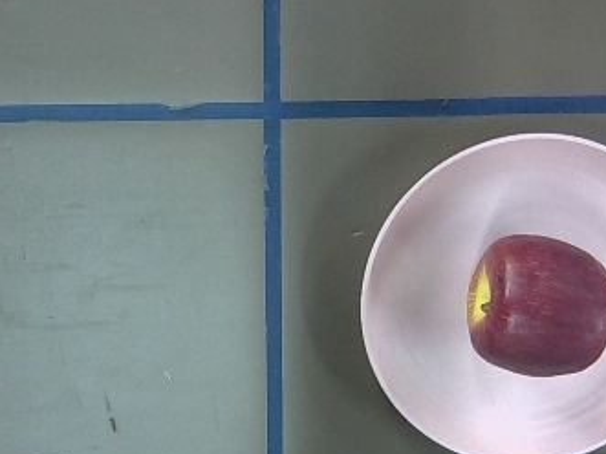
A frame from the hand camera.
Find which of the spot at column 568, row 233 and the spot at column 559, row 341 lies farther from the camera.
The spot at column 568, row 233
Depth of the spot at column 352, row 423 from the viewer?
~53.9 centimeters
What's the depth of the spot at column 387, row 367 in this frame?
~51.2 centimeters
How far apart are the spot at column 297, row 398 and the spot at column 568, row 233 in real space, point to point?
~19.3 centimeters
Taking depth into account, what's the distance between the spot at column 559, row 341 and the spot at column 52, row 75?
~32.0 centimeters
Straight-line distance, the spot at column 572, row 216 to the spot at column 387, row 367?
~14.3 centimeters
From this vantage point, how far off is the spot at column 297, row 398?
~53.5 centimeters
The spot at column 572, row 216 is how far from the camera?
~52.2 centimeters
